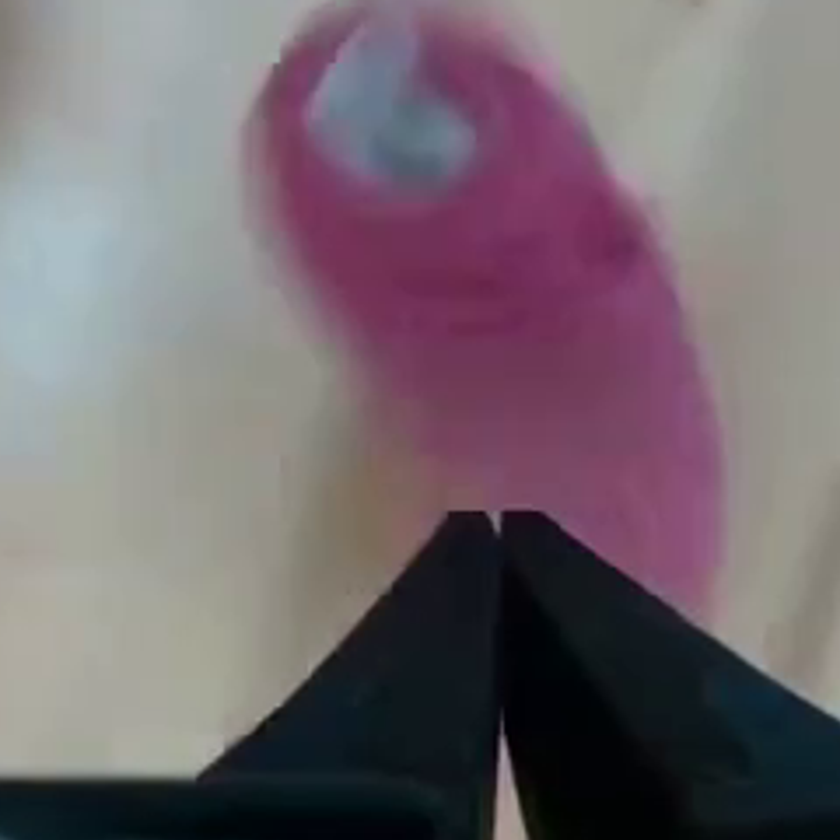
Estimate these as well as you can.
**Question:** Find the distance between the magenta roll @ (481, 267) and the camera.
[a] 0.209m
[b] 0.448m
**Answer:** [a]

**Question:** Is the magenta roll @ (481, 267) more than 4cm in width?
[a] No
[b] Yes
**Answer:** [b]

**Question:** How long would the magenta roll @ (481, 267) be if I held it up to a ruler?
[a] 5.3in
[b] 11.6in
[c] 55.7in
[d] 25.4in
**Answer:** [a]

